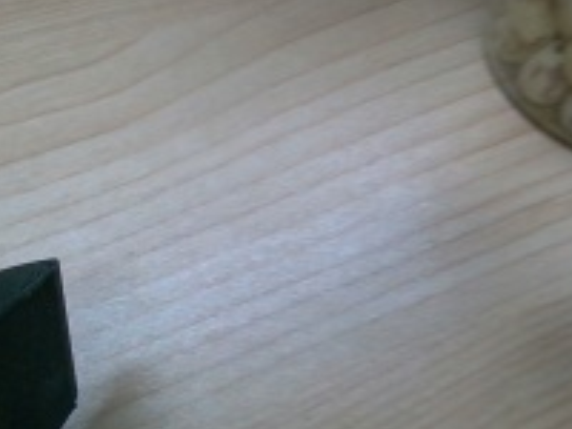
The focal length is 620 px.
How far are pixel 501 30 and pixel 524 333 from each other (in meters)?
0.074

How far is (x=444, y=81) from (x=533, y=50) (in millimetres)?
23

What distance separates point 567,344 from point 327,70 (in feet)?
0.284

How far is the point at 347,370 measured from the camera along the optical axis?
0.402 ft

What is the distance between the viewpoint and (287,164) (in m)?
0.146

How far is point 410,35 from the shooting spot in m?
0.166

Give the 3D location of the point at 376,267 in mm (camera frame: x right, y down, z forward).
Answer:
(20, 12, 134)

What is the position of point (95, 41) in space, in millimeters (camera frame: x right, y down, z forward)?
(-49, -45, 165)

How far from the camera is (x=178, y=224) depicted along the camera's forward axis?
0.139 metres

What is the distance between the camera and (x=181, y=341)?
0.126 meters

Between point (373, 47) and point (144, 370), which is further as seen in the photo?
point (373, 47)

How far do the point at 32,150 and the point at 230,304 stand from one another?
61 mm

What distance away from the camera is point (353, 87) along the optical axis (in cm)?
15.7

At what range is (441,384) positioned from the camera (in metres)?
0.121

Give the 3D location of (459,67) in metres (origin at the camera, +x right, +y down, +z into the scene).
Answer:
(0.045, -0.038, 0.161)

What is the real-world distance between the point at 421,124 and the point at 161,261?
71 millimetres

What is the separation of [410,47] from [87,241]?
0.311ft

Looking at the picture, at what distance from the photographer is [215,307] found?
0.424ft

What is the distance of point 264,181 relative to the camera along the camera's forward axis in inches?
5.66

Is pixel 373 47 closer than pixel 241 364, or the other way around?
pixel 241 364
